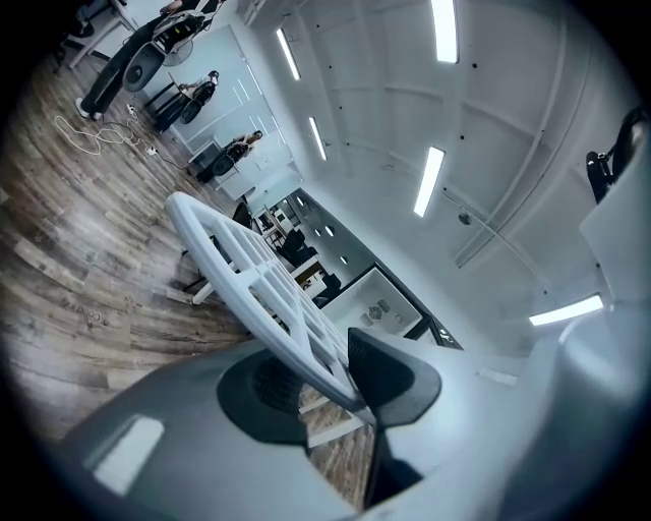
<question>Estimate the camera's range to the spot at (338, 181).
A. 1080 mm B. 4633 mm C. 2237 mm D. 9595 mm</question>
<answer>B</answer>
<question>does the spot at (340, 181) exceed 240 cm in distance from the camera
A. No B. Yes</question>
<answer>B</answer>
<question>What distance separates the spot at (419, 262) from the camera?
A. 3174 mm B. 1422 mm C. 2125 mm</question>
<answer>A</answer>
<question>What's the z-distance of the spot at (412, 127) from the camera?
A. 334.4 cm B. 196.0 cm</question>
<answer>B</answer>
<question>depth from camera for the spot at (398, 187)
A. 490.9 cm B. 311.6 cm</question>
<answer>B</answer>
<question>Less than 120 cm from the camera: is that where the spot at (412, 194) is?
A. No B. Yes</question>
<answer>A</answer>
